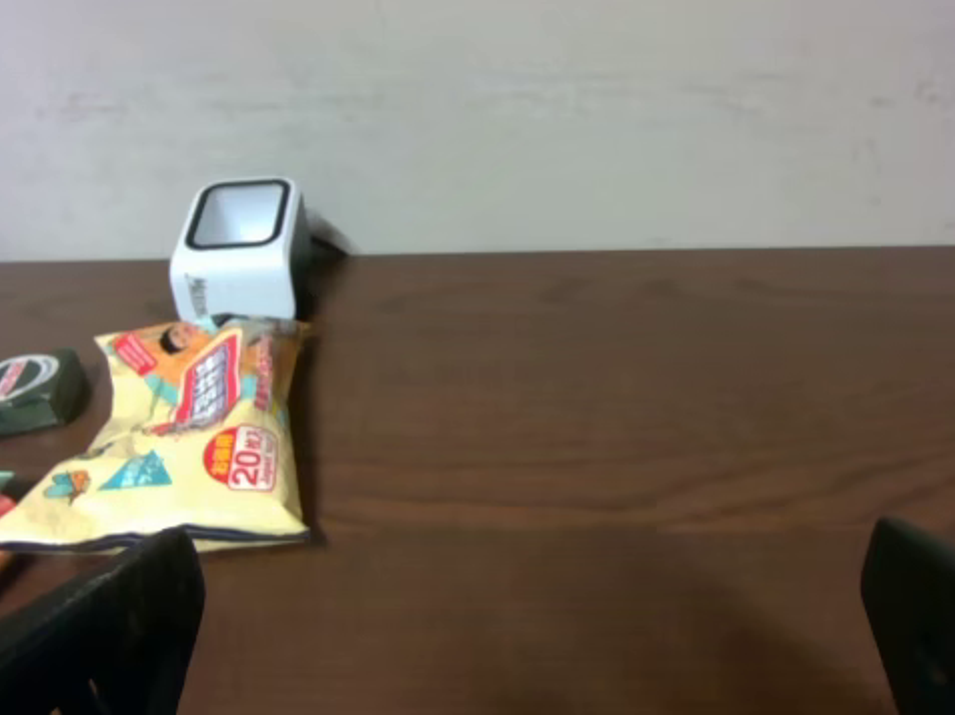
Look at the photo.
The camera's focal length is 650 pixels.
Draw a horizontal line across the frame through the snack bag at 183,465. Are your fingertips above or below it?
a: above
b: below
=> b
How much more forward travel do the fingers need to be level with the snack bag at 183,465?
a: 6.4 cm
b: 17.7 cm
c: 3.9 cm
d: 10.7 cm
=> b
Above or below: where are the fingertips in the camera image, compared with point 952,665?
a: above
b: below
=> a
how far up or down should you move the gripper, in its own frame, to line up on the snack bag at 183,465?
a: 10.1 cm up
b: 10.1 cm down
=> b
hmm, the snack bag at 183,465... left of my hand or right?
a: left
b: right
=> a
